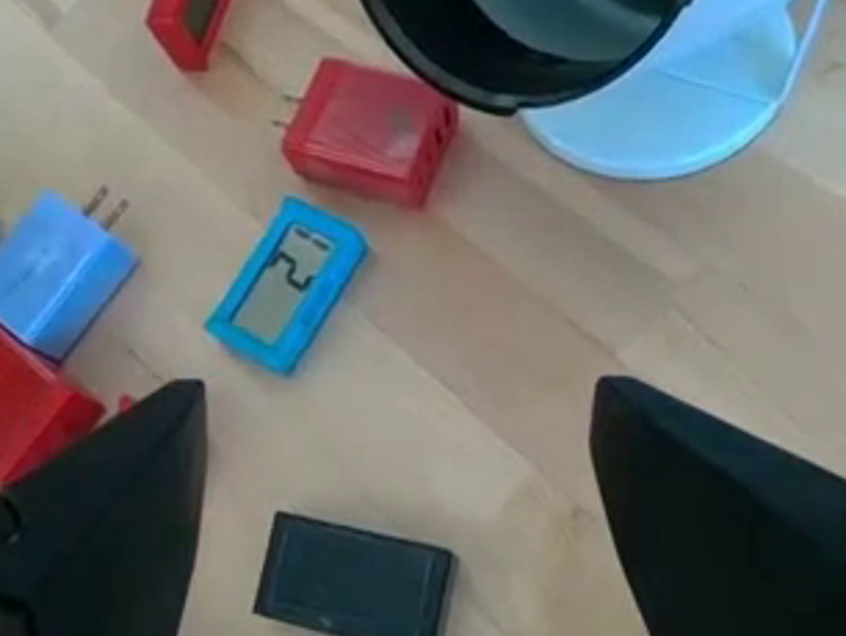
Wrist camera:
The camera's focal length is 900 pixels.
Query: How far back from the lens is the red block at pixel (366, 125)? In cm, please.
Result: 34.8 cm.
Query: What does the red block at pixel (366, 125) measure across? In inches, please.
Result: 2.4 in
